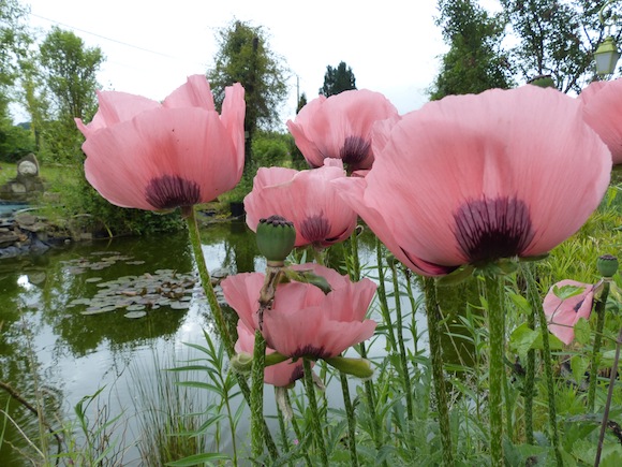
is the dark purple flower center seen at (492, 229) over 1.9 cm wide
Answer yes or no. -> Yes
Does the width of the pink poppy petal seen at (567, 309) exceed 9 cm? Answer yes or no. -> No
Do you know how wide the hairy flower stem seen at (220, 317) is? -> Looks like 0.5 cm.
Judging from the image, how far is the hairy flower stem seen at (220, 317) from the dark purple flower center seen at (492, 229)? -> Roughly 18.4 cm in a straight line.
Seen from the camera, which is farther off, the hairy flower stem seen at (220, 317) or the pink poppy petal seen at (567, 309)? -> It would be the pink poppy petal.
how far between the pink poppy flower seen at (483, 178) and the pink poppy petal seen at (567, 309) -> It's about 34.2 cm.
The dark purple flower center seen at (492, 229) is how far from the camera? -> Looks like 31.6 cm.
